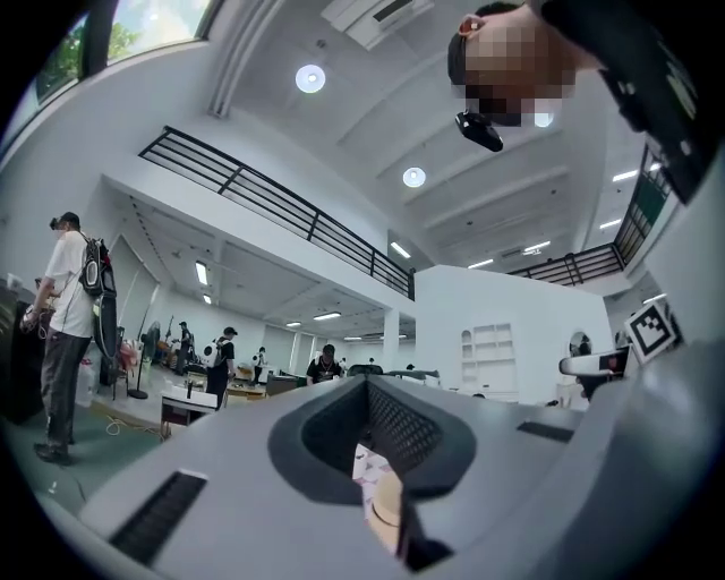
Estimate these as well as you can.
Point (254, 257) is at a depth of 262.2 centimeters.
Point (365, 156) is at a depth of 414.0 centimeters.
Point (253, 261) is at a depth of 271.2 centimeters.
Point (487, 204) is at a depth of 483.1 centimeters.
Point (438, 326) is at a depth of 366.9 centimeters.
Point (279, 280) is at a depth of 330.7 centimeters.
